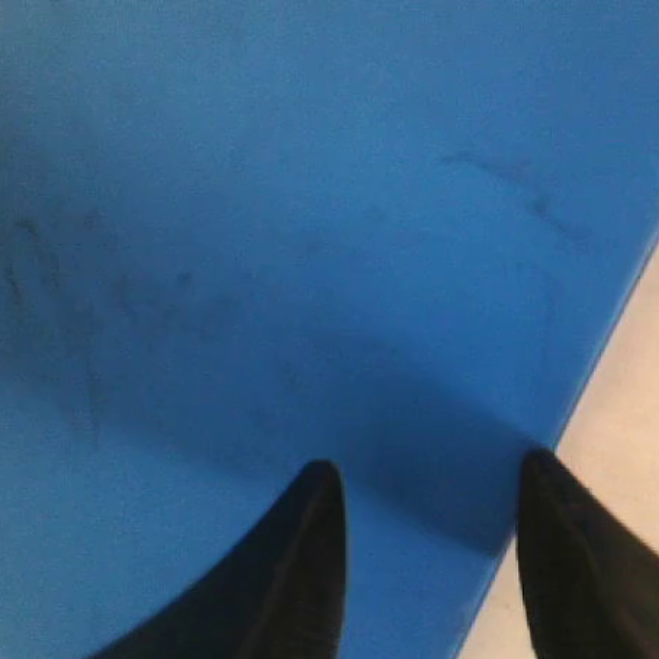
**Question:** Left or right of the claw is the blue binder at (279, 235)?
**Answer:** For the blue binder at (279, 235), it's left.

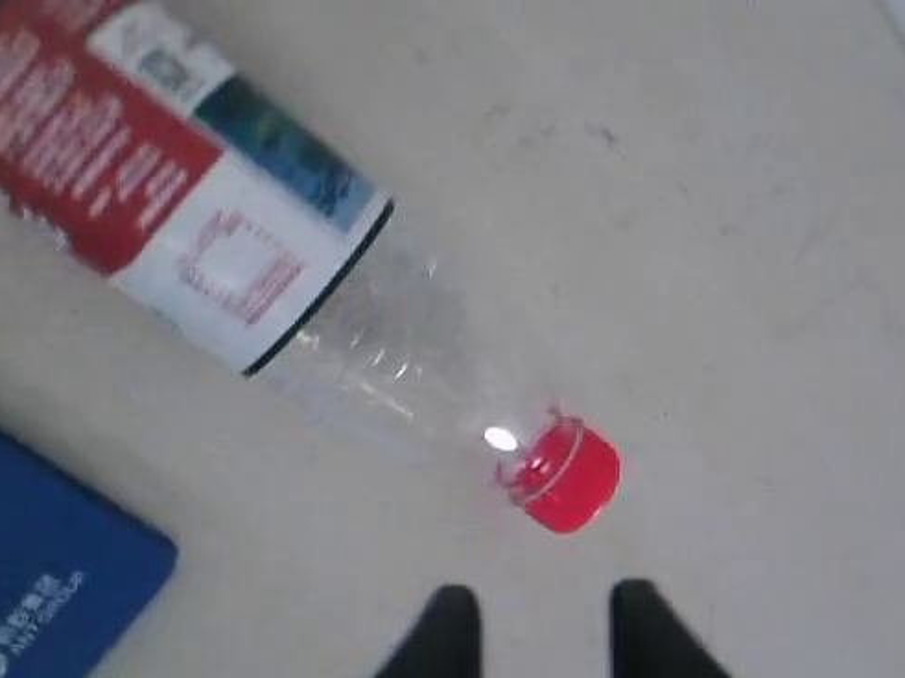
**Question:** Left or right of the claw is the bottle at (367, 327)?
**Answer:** For the bottle at (367, 327), it's left.

